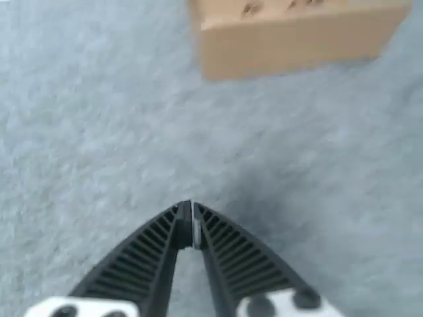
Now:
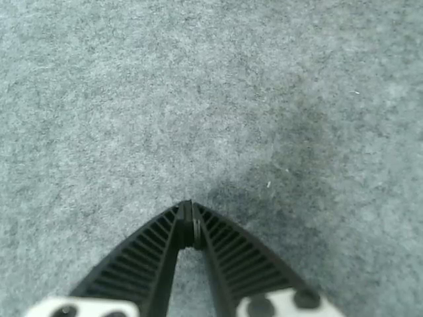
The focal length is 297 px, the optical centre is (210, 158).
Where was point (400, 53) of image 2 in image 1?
[309, 131]
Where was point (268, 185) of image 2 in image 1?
hidden
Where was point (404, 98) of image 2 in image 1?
[312, 163]
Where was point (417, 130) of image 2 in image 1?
[321, 186]
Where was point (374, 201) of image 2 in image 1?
[293, 239]
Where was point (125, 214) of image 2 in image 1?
hidden
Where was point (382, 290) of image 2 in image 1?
hidden
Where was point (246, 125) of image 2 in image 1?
[201, 186]
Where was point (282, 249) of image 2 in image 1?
hidden
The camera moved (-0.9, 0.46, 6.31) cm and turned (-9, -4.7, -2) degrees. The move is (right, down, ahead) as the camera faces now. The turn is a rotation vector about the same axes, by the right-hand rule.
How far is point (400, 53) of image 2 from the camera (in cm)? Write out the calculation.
In image 1: (309, 131)
Lens distortion: small
With the camera's turn undone = (309, 131) rotated by (9, 4.7, 2) degrees = (342, 85)
Disparity in x = 342 - 400 = -58 px
Pixels from centre = 342 - 210 = 132 px
Depth = (focal length · move right - pixels from centre · move ahead) / disparity = (297 · (-0.9) - 132 · 6.31) / (-58) = (-267.3 - 832.92) / (-58) = -1100.22 / (-58) = 19.0 cm
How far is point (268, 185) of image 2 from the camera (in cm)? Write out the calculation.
In image 1: hidden, so can't triangulate
Depth ≈ 16.4 cm
